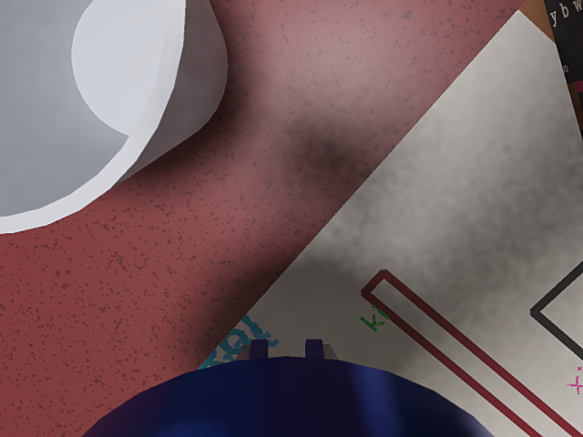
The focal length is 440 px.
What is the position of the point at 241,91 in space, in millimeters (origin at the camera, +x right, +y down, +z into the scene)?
(-17, -42, 146)

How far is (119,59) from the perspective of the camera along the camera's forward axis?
5.63 inches

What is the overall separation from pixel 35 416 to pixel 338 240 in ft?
0.475

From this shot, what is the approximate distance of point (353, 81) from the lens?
0.142 meters

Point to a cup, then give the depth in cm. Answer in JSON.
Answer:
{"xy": [97, 96], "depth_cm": 14.6}

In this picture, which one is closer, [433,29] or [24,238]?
[433,29]

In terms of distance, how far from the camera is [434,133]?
14.2 centimetres

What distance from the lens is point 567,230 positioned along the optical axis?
0.476 ft

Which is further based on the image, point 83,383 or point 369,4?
point 83,383

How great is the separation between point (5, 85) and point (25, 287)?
0.272 ft

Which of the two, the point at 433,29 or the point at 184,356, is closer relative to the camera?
the point at 433,29

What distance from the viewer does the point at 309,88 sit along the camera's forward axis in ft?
0.471

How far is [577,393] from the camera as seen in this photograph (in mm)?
157

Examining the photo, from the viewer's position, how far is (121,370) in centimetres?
17.2

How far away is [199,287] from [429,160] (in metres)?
0.093

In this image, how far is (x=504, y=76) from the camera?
137 millimetres

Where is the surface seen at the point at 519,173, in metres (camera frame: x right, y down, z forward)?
(0.074, -0.015, 0.143)

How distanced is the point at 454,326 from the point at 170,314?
10.4cm
